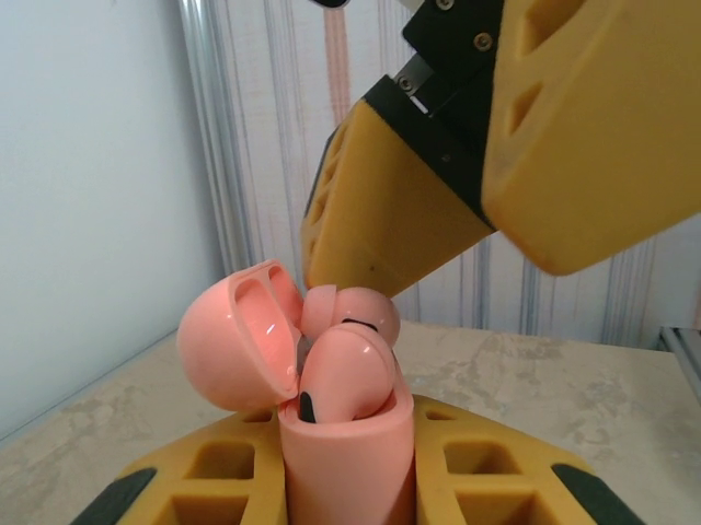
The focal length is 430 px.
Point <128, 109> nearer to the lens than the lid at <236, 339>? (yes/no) No
